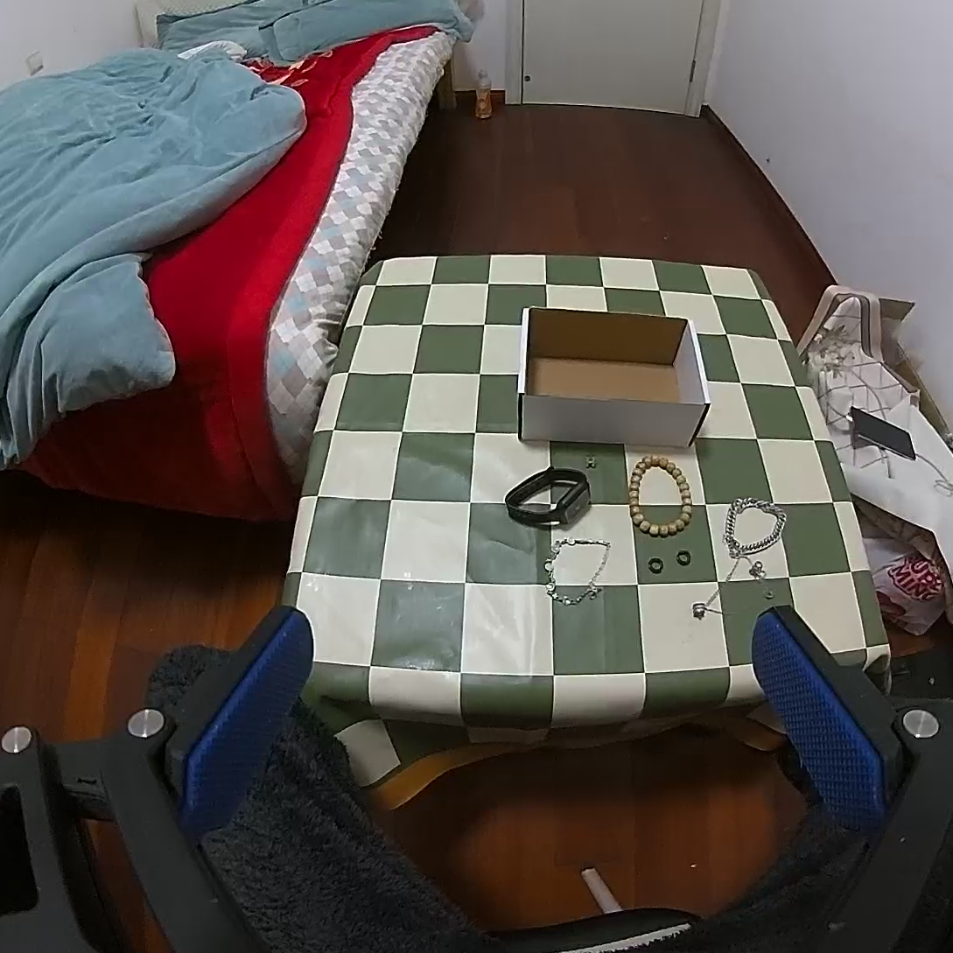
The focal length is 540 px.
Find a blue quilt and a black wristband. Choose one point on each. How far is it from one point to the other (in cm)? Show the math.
Blue quilt: pixel (206, 132), depth ≈ 69.0 cm
Black wristband: pixel (576, 500), depth ≈ 46.3 cm
Offset in the image plane ≈ 85.2 cm
Depth offset = 69.0 − 46.3 = 22.7 cm
Straight-line distance = √(offset in the image plane² + depth offset²) = √(85.2² + 22.7²) = 88.2 cm
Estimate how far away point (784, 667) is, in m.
0.09
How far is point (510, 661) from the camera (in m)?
0.41
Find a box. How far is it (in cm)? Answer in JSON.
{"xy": [600, 377], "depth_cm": 57.9}
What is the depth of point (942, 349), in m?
0.89
